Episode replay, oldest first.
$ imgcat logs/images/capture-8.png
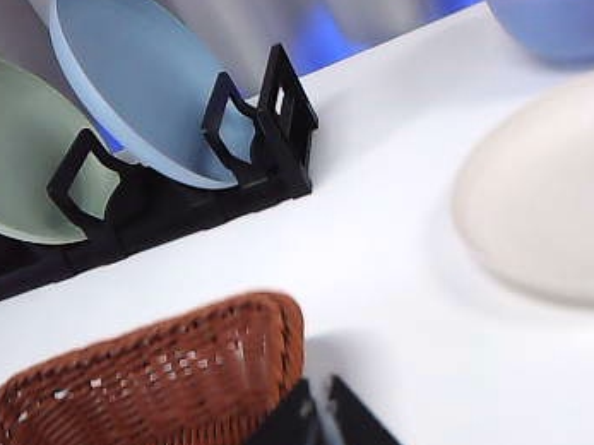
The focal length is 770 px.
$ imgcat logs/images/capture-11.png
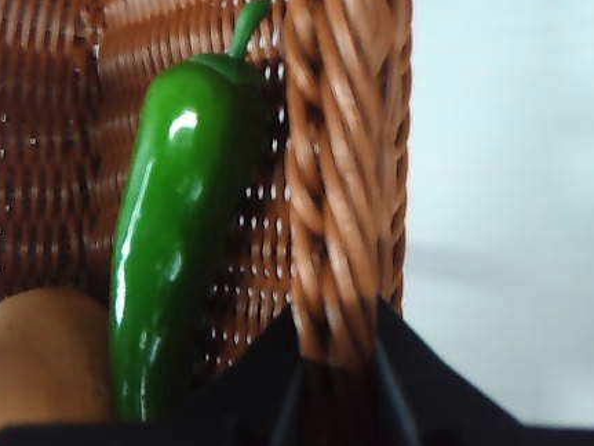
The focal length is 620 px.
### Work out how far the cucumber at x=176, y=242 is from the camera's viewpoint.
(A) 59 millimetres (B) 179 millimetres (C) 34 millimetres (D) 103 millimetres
B

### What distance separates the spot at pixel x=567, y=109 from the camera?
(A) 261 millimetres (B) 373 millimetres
A

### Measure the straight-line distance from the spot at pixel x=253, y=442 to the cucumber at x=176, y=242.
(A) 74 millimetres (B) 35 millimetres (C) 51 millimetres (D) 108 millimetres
D

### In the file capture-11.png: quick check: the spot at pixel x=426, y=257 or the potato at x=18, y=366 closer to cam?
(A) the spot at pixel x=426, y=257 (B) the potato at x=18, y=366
B

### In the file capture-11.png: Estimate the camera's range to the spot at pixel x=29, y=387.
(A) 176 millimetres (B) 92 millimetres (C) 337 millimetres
A

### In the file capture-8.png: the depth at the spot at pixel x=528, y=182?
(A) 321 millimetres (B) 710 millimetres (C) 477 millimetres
C

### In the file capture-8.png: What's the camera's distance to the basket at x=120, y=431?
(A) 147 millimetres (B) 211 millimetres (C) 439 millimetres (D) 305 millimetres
C

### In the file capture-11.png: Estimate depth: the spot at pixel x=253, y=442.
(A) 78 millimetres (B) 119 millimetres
A

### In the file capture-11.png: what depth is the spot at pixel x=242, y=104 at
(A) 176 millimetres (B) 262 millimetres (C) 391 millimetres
A

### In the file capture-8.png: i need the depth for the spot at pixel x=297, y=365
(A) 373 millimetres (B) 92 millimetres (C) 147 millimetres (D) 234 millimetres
A

